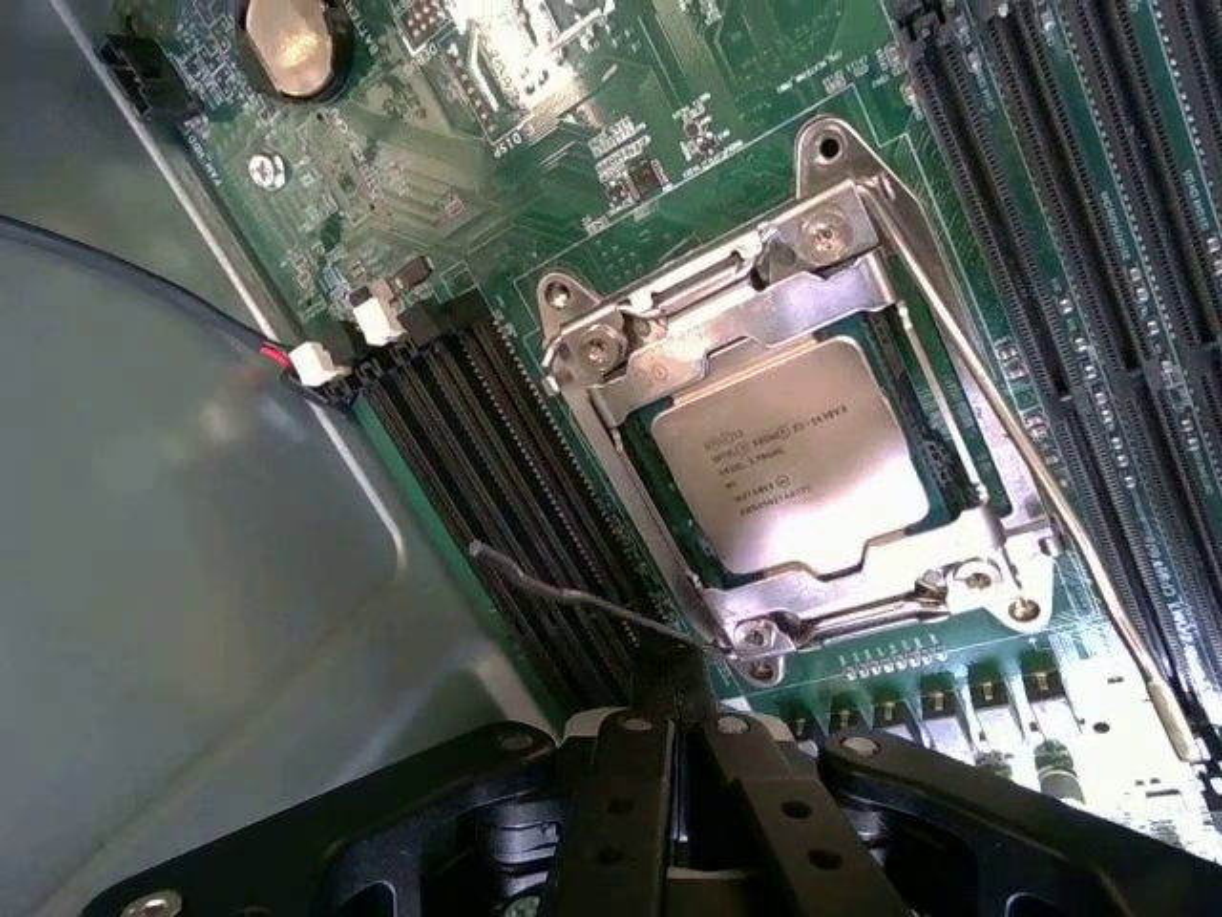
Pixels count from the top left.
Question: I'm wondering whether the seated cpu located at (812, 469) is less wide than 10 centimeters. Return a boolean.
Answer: true

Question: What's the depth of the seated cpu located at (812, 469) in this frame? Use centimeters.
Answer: 14.1

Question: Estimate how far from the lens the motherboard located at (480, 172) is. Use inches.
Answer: 5.8

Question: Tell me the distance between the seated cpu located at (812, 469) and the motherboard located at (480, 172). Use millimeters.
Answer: 86

